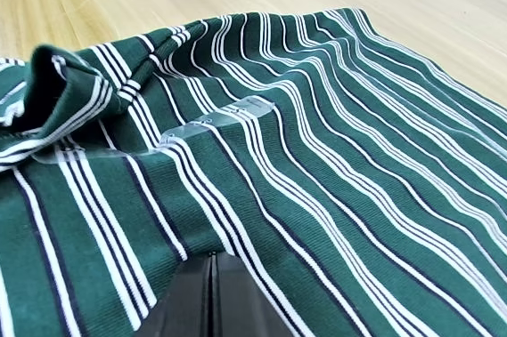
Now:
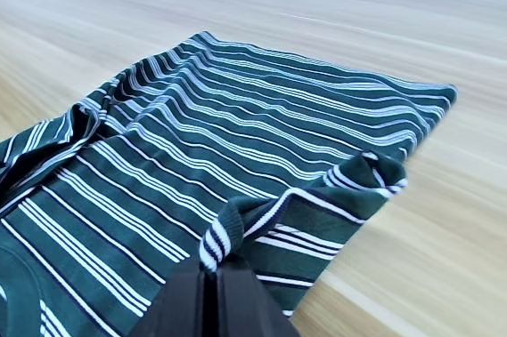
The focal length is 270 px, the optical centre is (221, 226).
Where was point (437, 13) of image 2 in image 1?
out of view
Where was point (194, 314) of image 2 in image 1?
on the gripper
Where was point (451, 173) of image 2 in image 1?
out of view
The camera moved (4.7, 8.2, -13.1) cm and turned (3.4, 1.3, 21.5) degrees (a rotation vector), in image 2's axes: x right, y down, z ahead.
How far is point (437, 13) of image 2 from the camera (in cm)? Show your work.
In image 1: out of view, so can't triangulate
Estimated depth: about 32.6 cm
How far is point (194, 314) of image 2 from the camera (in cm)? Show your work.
In image 1: it moves with the camera, so can't triangulate
Estimated depth: about 6.8 cm
